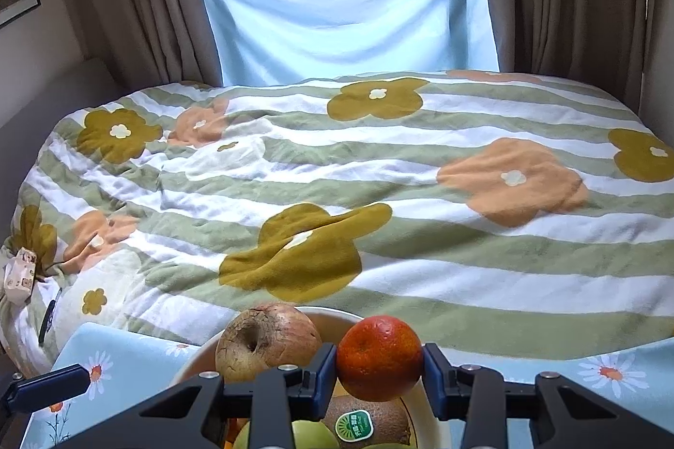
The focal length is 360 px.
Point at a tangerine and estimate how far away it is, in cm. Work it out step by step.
Position in the image: (380, 351)
Edge pixels: (379, 316), (379, 401)
Size in the image = 401 - 316 = 85 px
Real size ~ 3.2 cm
Depth = focal length * real size / size in the image = 360 * 3.2 / 85 = 13.6 cm
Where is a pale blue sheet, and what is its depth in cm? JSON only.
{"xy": [289, 26], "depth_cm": 115.8}
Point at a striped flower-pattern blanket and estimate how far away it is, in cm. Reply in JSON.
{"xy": [510, 214], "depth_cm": 56.7}
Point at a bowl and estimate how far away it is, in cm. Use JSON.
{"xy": [332, 323], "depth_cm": 24.4}
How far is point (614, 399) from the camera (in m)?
0.203
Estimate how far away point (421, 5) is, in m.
1.058
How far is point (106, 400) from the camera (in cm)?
25.4
